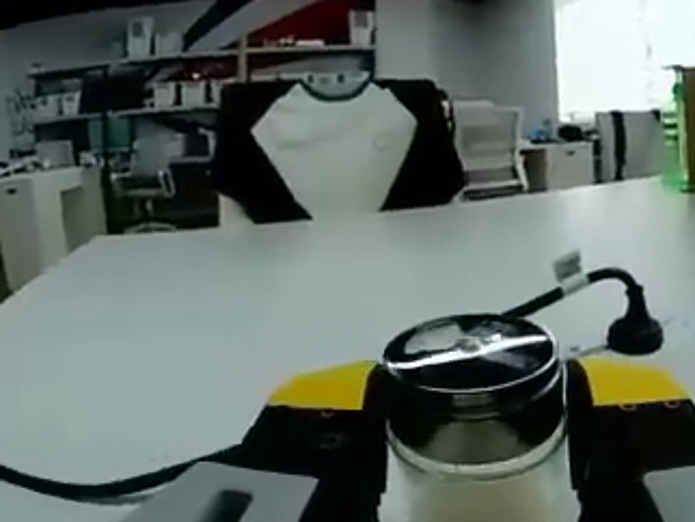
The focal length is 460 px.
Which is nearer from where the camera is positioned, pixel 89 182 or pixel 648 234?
pixel 648 234

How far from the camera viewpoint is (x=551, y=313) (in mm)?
326

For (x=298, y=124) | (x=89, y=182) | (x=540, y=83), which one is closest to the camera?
(x=298, y=124)

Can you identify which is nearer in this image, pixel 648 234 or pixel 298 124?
pixel 648 234

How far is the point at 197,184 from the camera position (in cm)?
444.7

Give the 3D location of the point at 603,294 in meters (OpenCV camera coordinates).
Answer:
(0.211, 0.036, 0.341)

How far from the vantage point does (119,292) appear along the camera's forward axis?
0.455m

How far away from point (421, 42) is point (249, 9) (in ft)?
6.616

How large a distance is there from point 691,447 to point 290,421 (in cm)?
7.7

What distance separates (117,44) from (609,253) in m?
5.336

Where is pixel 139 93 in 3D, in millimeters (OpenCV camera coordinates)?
(-1689, -1143, 3102)

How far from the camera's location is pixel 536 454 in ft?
0.338

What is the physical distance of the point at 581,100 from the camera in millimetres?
3345

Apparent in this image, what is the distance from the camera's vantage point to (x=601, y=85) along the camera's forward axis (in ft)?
10.033

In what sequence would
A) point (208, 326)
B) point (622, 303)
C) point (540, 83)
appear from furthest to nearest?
point (540, 83), point (208, 326), point (622, 303)

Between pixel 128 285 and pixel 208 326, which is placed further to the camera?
pixel 128 285

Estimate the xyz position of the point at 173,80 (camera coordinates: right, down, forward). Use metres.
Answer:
(-1.990, -1.776, 4.423)

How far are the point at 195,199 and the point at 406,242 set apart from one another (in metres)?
4.220

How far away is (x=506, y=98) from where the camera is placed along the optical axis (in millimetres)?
4481

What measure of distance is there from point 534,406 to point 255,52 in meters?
4.911

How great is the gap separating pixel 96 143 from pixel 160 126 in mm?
1406

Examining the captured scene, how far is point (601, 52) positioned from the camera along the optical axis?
296.3 centimetres

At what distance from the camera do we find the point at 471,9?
4588 millimetres
